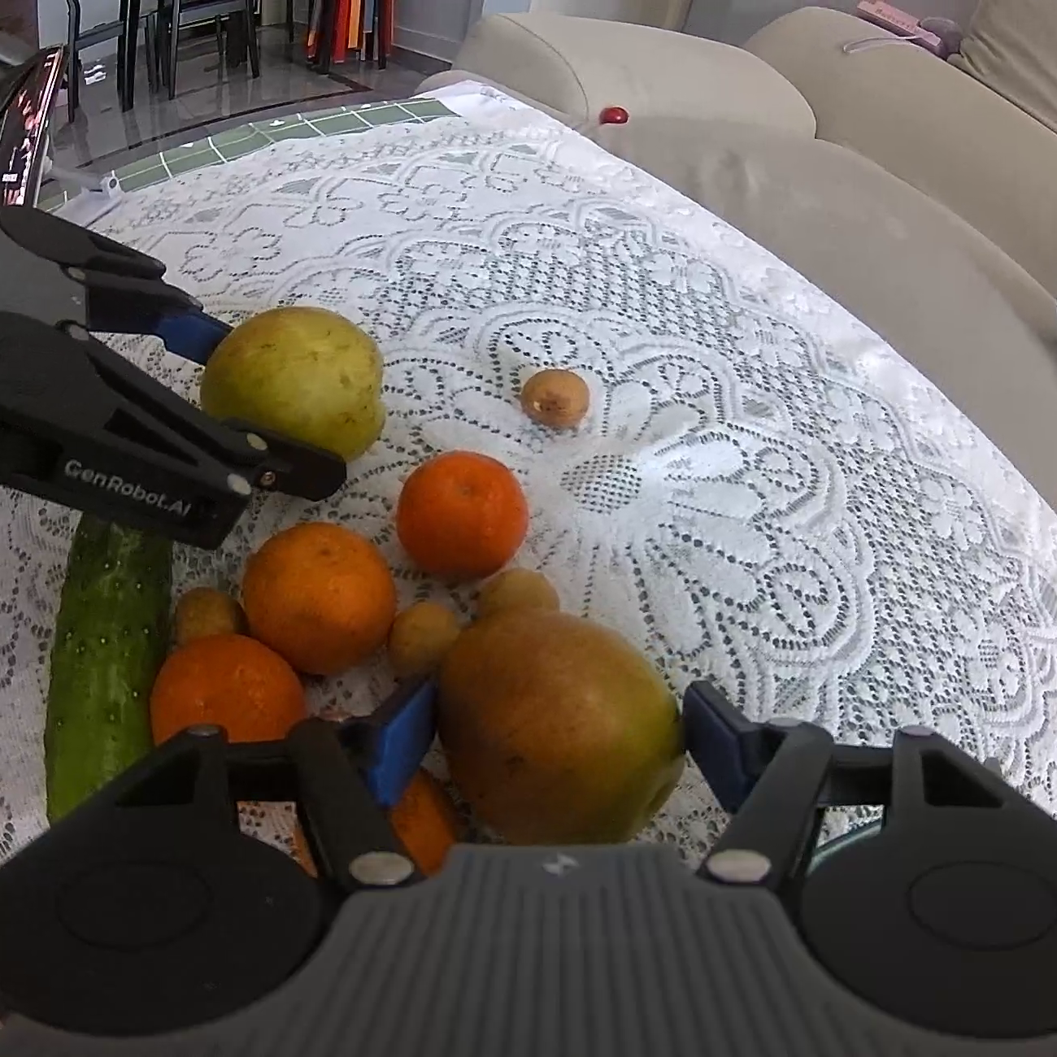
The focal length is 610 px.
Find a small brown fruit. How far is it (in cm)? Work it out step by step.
Pixel: (554, 398)
Edge pixels: (520, 399), (589, 399)
Size in the image = 589 - 520 = 69 px
True size ≈ 2.9 cm
Depth = focal length * true size / size in the image = 610 * 2.9 / 69 = 25.6 cm
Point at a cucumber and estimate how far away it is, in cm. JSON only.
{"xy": [112, 622], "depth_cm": 14.0}
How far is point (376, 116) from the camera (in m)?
0.470
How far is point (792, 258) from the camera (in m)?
0.438
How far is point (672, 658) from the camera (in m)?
0.210
